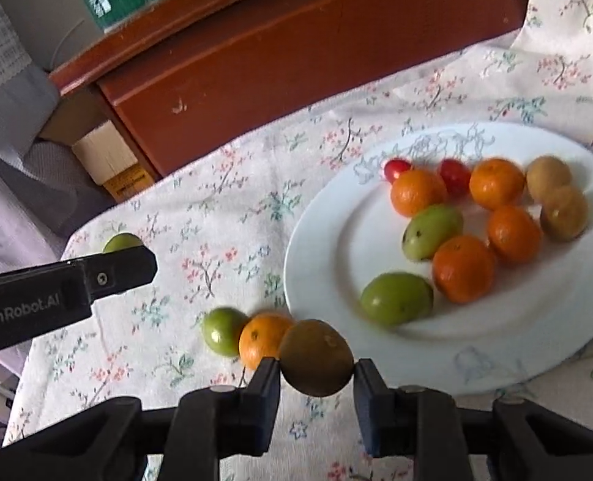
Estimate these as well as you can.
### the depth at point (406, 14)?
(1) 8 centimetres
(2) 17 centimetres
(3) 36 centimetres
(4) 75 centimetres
3

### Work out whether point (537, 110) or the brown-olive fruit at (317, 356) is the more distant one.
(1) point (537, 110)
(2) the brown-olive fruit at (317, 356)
1

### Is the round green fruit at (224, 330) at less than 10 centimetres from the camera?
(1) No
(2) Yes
1

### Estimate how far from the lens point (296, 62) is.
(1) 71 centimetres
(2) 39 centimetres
2

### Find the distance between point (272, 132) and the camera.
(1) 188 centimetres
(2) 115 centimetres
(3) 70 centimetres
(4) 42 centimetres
4

